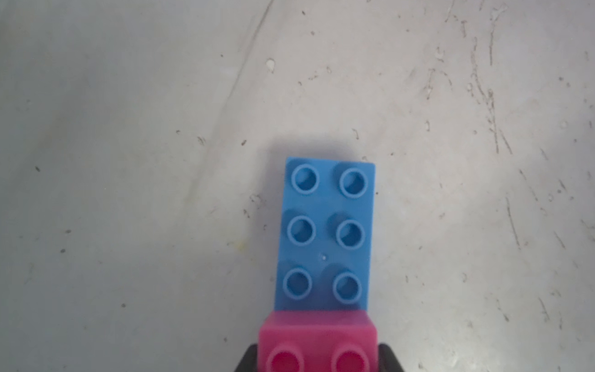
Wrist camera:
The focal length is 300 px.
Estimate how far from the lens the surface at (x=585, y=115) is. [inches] 4.6
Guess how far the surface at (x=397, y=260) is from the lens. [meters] 0.118
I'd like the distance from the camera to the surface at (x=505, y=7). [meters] 0.124
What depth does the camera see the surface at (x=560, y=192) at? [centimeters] 11.4
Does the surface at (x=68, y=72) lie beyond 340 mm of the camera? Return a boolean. False
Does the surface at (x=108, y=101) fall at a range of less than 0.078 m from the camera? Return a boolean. False
